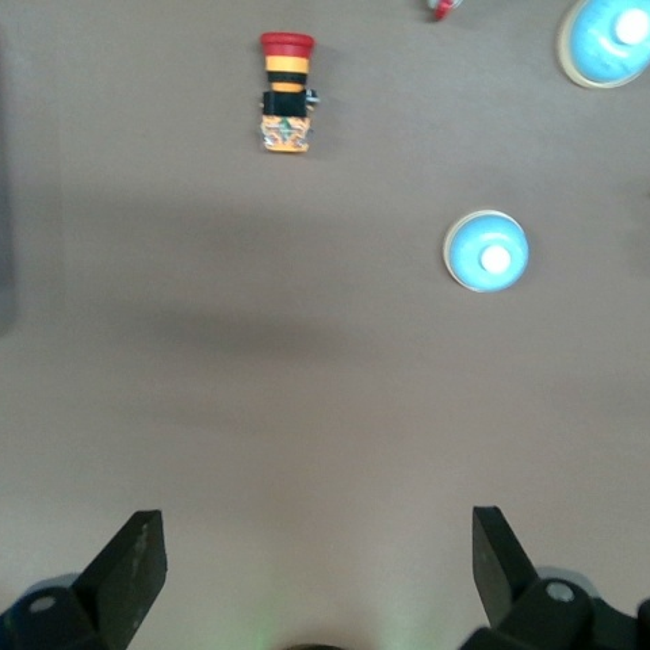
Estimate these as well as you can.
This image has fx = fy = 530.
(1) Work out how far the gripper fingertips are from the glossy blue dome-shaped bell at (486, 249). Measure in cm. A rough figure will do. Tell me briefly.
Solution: Estimated at 27 centimeters.
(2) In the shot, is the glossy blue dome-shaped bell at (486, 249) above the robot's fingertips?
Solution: Yes.
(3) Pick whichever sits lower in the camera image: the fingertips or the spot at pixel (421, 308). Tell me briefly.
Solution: In the camera image, the fingertips appear lower than the spot at pixel (421, 308).
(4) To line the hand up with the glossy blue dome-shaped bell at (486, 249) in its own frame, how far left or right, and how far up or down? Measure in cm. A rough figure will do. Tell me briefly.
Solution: Move 11 centimeters to the right and 9 centimeters up.
